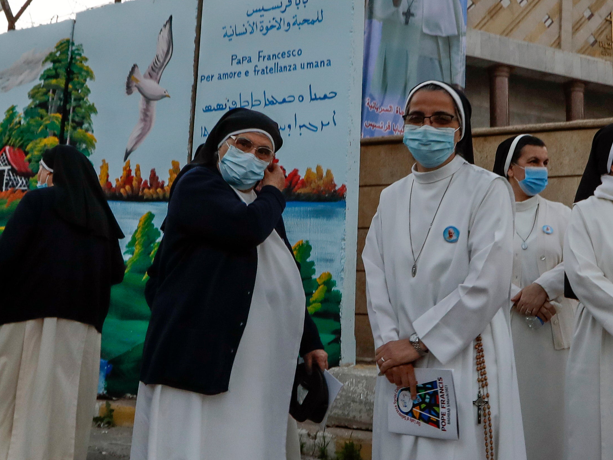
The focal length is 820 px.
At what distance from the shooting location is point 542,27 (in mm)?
17016

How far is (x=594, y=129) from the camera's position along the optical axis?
6091mm

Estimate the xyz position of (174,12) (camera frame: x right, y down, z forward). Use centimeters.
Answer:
(-103, -171, 634)

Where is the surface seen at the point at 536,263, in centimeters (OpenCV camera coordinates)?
(109, 16, 383)

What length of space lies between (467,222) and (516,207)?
1546 millimetres

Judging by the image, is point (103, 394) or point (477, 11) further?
point (477, 11)

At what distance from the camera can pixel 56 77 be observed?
704cm

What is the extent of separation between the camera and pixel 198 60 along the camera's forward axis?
6166mm

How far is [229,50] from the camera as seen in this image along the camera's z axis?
5.97 meters

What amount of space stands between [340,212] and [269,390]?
2778 mm

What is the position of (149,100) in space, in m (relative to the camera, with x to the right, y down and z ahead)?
(-1.24, -1.03, 6.40)

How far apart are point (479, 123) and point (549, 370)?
1423 cm

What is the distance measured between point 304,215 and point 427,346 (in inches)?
118

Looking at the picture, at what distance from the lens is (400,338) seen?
255cm

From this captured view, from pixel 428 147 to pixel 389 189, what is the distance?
0.82 feet

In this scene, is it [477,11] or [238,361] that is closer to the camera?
[238,361]

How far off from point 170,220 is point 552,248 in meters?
2.02

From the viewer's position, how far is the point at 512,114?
18.2m

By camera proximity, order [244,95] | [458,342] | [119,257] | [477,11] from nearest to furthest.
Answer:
[458,342] → [119,257] → [244,95] → [477,11]

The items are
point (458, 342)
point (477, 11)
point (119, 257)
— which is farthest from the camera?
point (477, 11)

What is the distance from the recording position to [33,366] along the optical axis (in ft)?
11.0

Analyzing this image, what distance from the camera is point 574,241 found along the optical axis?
2.89 metres
